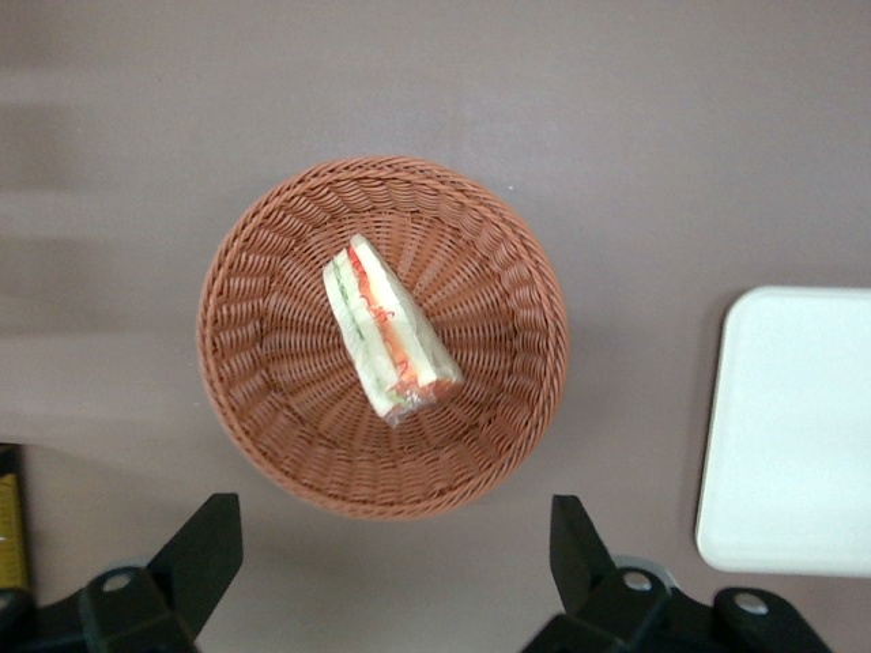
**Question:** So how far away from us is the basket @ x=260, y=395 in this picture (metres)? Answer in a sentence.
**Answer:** The range from the camera to the basket @ x=260, y=395 is 0.456 m.

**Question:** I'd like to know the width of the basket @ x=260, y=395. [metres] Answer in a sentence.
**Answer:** The basket @ x=260, y=395 measures 0.289 m across.

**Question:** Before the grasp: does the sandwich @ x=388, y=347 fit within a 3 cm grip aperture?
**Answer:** no

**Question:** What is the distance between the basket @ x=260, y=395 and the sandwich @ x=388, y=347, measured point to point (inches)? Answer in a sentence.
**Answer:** The distance of the basket @ x=260, y=395 from the sandwich @ x=388, y=347 is about 6.4 in.

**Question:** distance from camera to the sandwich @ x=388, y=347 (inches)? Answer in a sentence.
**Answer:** The sandwich @ x=388, y=347 appears at a camera distance of 14.0 in.

